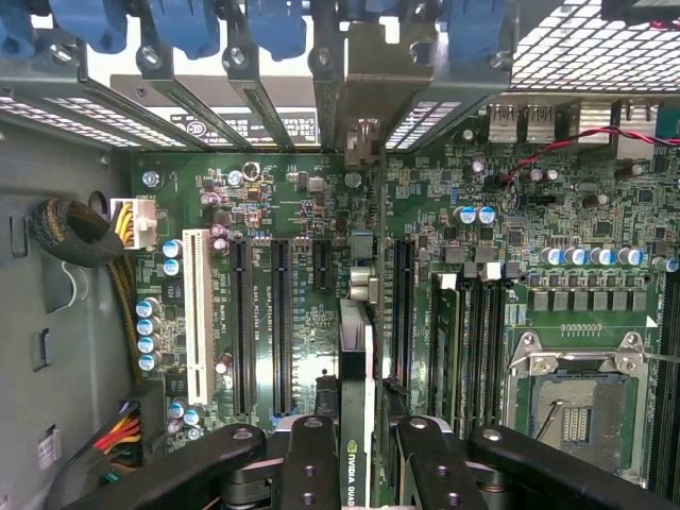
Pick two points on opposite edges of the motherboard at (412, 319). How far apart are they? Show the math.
True size ≈ 27.1 cm
Edge pixels: (139, 331), (664, 308)
Apparent size = √((664 - 139)² + (331 - 308)²) = 526 px
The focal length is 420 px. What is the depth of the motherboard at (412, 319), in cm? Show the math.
Depth = focal length × true size / apparent size = 420 × 27.1 / 526 = 21.6 cm
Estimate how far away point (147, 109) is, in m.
0.130
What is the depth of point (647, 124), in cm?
18.0
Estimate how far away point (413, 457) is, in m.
0.089
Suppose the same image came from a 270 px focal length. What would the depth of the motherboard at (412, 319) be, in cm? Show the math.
Depth = focal length × true size / apparent size = 270 × 27.1 / 526 = 13.9 cm
